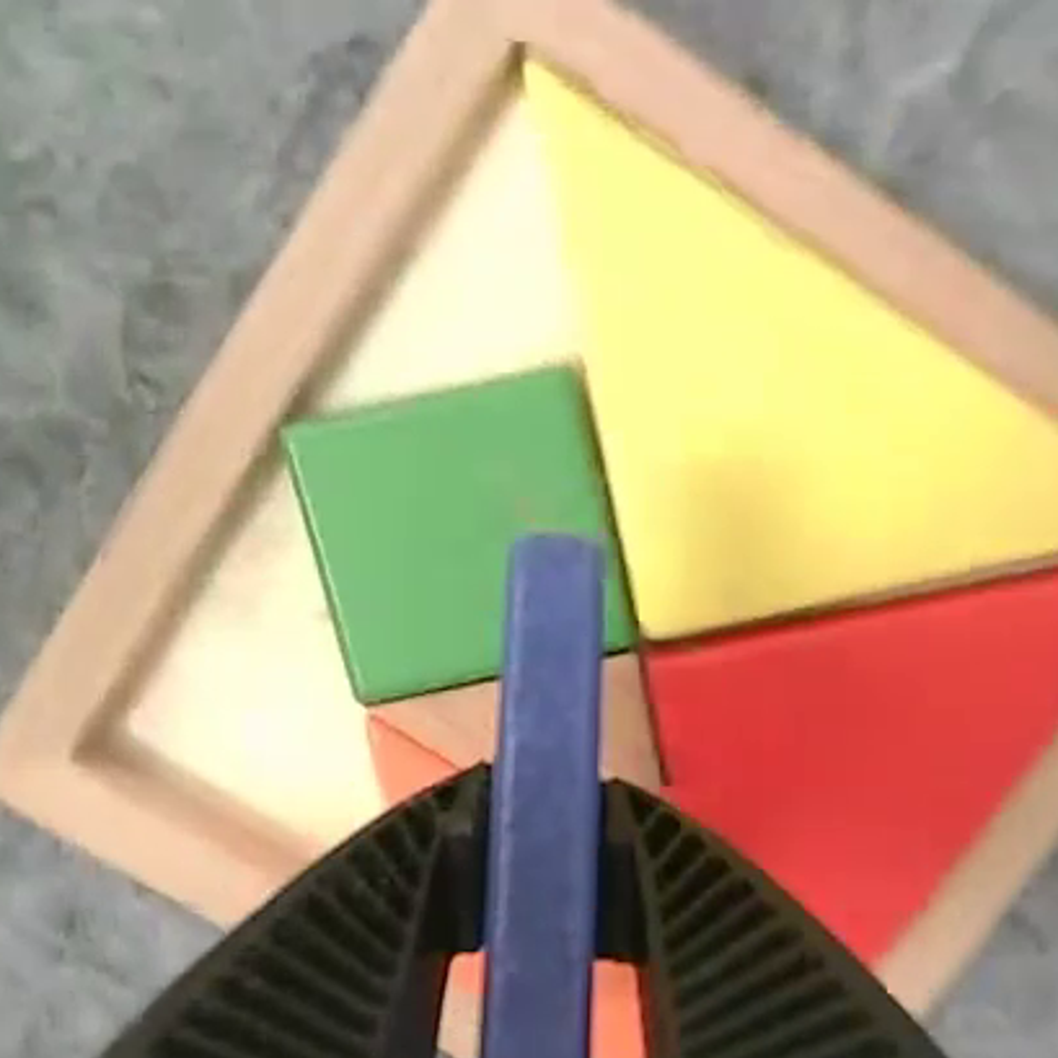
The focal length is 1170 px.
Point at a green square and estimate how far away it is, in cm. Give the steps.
Pixel: (417, 516)
Edges: (318, 566), (609, 503)
Apparent span = √((609 - 318)² + (566 - 503)²) = 298 px
True span ≈ 3.8 cm
Distance from the camera = focal length · true span / apparent span = 1170 · 3.8 / 298 = 14.9 cm
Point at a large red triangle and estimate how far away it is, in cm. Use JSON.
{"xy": [880, 725], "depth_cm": 15.2}
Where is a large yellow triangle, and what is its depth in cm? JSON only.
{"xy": [805, 417], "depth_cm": 14.6}
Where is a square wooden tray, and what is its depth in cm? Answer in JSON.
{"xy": [236, 389], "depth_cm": 14.5}
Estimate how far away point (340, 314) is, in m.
0.144
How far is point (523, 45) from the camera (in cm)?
13.9
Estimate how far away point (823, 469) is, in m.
0.147
